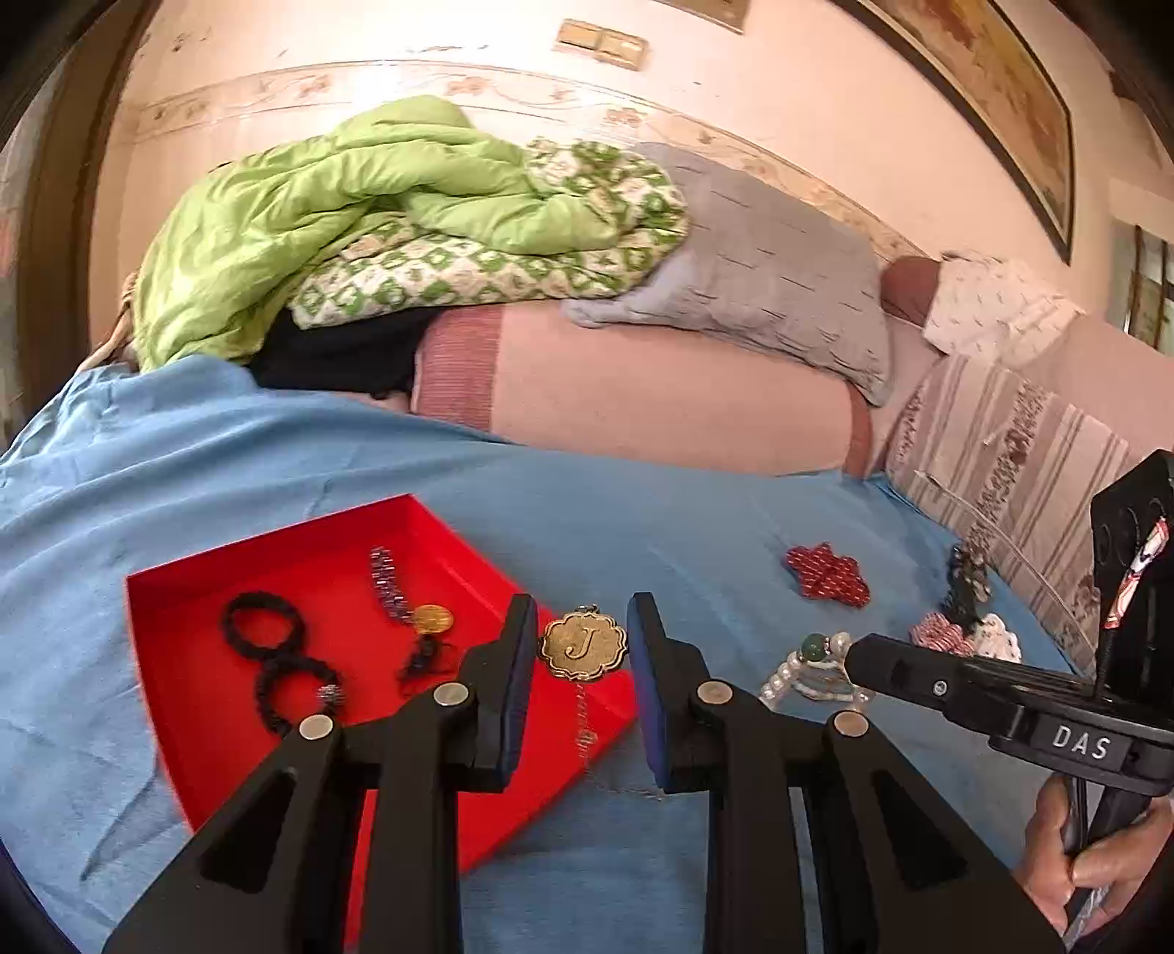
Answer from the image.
Is the grey pillow at pixel (764,273) supposed to come closer to the camera or go farther from the camera to get to the gold coin charm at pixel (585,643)?
closer

If the robot picked up the grey pillow at pixel (764,273), would it need to carry it left or right to reach the gold coin charm?
left

Is the gold coin charm narrow enough for gripper fingers that max out at 0.04m? True or false?
true

With the grey pillow at pixel (764,273) as reference, answer right or left: where is the red tray at pixel (434,555) in the image?
left

Where is the grey pillow at pixel (764,273) vertically in the frame compared to the gold coin charm, up or down?
up

Relative to the photo, should the red tray at pixel (434,555) be pushed down or up so it arrives at the grey pillow at pixel (764,273)?
up

Seen from the camera, does the gold coin charm have to move closer or farther to get over to the red tray at pixel (434,555)?
farther

